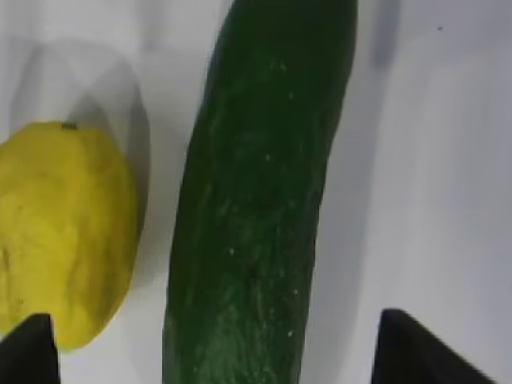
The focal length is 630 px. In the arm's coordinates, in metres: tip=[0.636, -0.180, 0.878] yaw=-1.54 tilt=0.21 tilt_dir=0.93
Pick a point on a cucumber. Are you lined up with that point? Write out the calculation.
Cucumber: at (254, 260)
Spot straight below the gripper: (236, 273)
Gap right in the image: about 0.004 m
Gap up in the image: about 0.003 m
Image right, in the arm's axes = (cos(yaw), sin(yaw)) = (cos(-1.54), sin(-1.54)) = (0.031, -1.000)
Image up, in the arm's axes = (-sin(yaw), cos(yaw)) = (1.000, 0.031)
Move = gap right * image right + gap up * image up = 0.004 * (0.031, -1.000) + 0.003 * (1.000, 0.031) = (0.003, -0.004) m
Goal = tip + move = (0.636, -0.180) + (0.003, -0.004) = (0.639, -0.184) m
Distance to move = sqrt(0.003^2 + (-0.004)^2) = 0.005 m
Lined up (within 0.02 m)? 0.005 < 0.02, so yes
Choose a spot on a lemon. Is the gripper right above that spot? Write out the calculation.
Lemon: at (54, 233)
Spot straight below the gripper: (236, 273)
Gap right in the image: about -0.047 m
Gap up in the image: about 0.009 m
Image right, in the arm's axes = (cos(yaw), sin(yaw)) = (cos(-1.54), sin(-1.54)) = (0.031, -1.000)
Image up, in the arm's axes = (-sin(yaw), cos(yaw)) = (1.000, 0.031)
Move = gap right * image right + gap up * image up = -0.047 * (0.031, -1.000) + 0.009 * (1.000, 0.031) = (0.008, 0.047) m
Goal = tip + move = (0.636, -0.180) + (0.008, 0.047) = (0.644, -0.133) m
Distance to move = sqrt(0.008^2 + 0.047^2) = 0.048 m
Lined up (within 0.02 m)? 0.048 >= 0.02, so no
